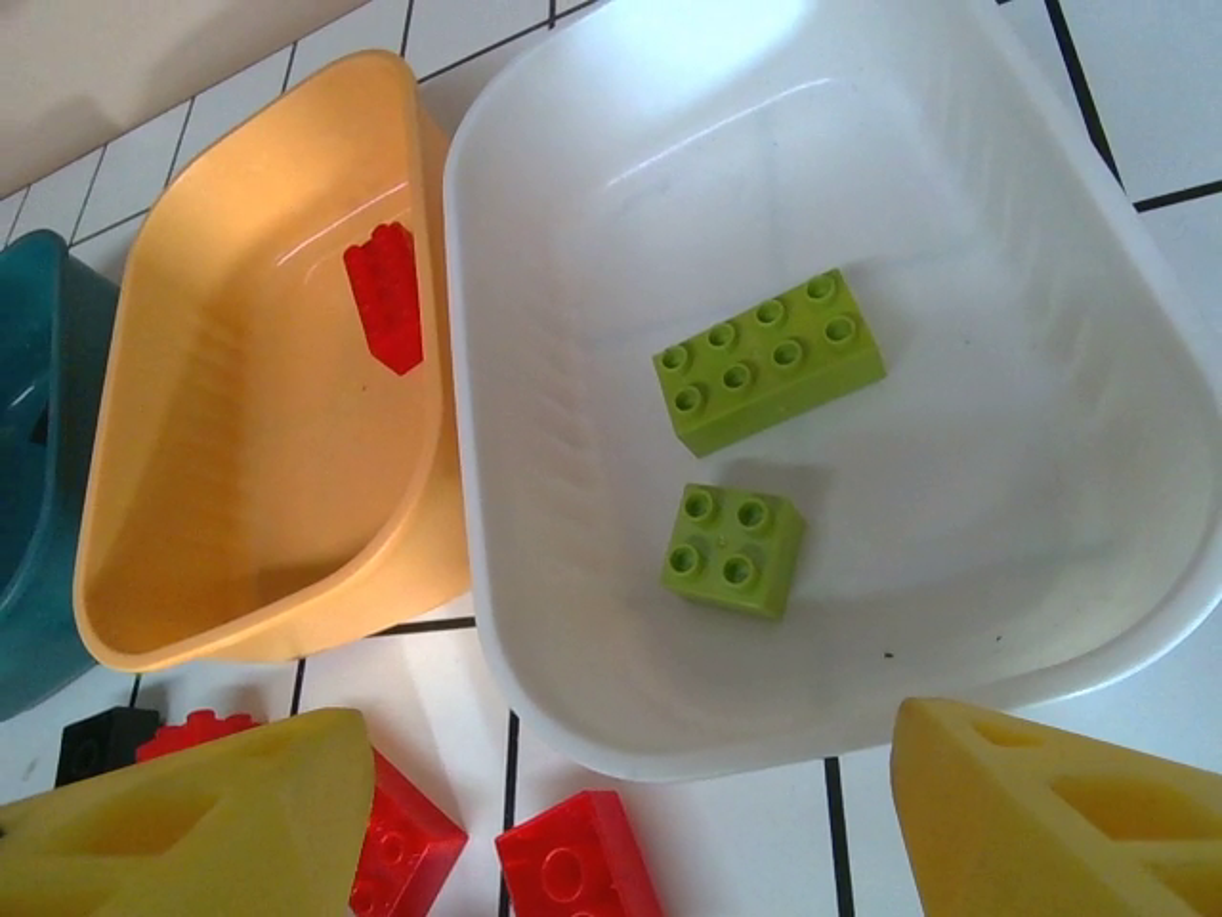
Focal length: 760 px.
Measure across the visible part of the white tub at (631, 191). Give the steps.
True size ≈ 16.7 cm
Opposite edges: (458, 406), (1198, 345)
Size in pixels = √((1198 - 458)² + (406 - 345)²) = 743 px
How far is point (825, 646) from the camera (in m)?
0.207
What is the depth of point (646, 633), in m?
0.229
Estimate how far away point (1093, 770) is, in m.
0.070
